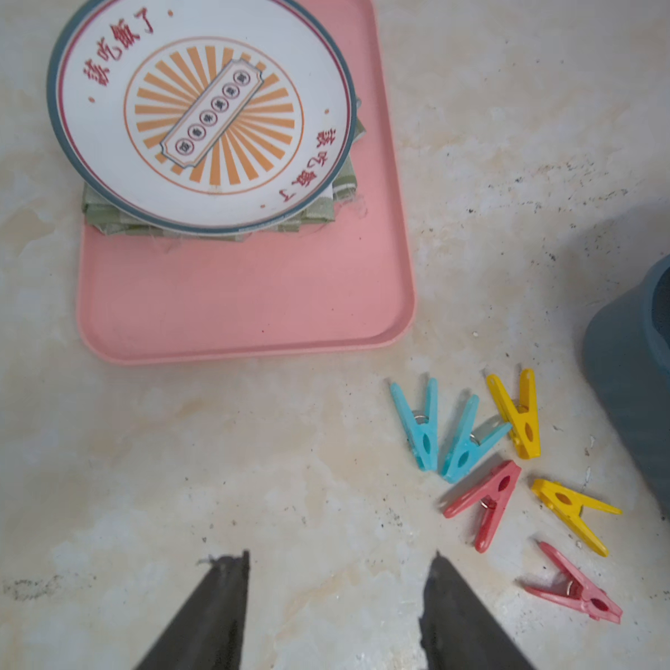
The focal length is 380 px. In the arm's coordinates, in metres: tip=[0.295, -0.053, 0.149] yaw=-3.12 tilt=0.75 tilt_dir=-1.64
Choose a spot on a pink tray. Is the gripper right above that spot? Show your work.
Pink tray: pixel (314, 289)
Going straight down, the gripper lands at: (301, 508)
Gap right in the image ≈ 0.008 m
Gap up in the image ≈ 0.134 m
Image right, in the arm's axes = (cos(yaw), sin(yaw)) = (cos(-3.12), sin(-3.12)) = (-1.000, -0.022)
Image up, in the arm's axes = (-sin(yaw), cos(yaw)) = (0.022, -1.000)
Move = gap right × image right + gap up × image up = 0.008 × (-1.000, -0.022) + 0.134 × (0.022, -1.000) = (-0.005, -0.134) m
Goal = tip + move = (0.295, -0.053) + (-0.005, -0.134) = (0.290, -0.187) m
Length of the move = √((-0.005)² + (-0.134)²) = 0.134 m
Lined up (within 0.02 m)? 0.134 ≥ 0.02, so no
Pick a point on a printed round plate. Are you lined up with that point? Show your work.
Printed round plate: pixel (202, 110)
Going straight down, the gripper lands at: (301, 508)
Gap right in the image ≈ -0.074 m
Gap up in the image ≈ 0.251 m
Image right, in the arm's axes = (cos(yaw), sin(yaw)) = (cos(-3.12), sin(-3.12)) = (-1.000, -0.022)
Image up, in the arm's axes = (-sin(yaw), cos(yaw)) = (0.022, -1.000)
Move = gap right × image right + gap up × image up = -0.074 × (-1.000, -0.022) + 0.251 × (0.022, -1.000) = (0.080, -0.249) m
Goal = tip + move = (0.295, -0.053) + (0.080, -0.249) = (0.375, -0.302) m
Length of the move = √(0.080² + (-0.249)²) = 0.262 m
Lined up (within 0.02 m)? 0.262 ≥ 0.02, so no
